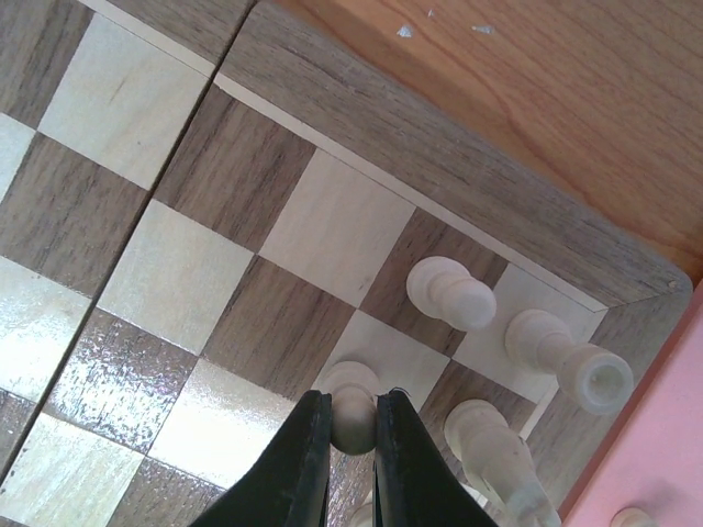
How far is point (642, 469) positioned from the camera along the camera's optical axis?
6.06 inches

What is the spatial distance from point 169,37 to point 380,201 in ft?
0.206

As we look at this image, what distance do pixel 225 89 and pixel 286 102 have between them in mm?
14

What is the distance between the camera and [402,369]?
11.6 centimetres

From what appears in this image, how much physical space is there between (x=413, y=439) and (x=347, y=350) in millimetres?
46

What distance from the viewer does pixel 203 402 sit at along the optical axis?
11.2 centimetres

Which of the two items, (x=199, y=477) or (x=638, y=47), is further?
(x=638, y=47)

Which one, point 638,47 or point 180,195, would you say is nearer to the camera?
point 180,195

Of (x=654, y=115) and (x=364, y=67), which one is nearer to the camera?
(x=364, y=67)

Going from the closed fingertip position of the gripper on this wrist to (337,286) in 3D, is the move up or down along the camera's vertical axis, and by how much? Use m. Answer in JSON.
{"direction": "up", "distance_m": 0.028}

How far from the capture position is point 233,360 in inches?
4.38

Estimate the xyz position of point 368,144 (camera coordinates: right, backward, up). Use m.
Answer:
(0.004, -0.107, 0.029)

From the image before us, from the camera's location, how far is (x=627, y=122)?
0.457 feet

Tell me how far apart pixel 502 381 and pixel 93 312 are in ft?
0.358

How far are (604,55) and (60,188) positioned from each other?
16.1 centimetres

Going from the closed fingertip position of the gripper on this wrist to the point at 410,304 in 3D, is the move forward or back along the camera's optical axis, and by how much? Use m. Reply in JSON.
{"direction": "forward", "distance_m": 0.019}

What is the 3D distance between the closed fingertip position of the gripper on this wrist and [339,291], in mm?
31

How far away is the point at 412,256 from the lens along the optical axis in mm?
112

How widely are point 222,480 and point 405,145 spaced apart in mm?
101

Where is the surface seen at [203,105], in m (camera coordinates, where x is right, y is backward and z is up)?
(-0.035, -0.102, 0.037)

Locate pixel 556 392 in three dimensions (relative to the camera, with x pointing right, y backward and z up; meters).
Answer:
(0.058, -0.122, -0.037)

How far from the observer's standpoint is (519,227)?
0.374 feet

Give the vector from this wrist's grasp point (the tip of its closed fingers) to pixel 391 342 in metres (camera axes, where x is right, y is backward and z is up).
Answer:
(0.009, -0.020, 0.013)

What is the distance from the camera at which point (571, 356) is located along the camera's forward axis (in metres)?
0.093

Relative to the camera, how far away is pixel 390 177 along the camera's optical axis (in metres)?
0.109
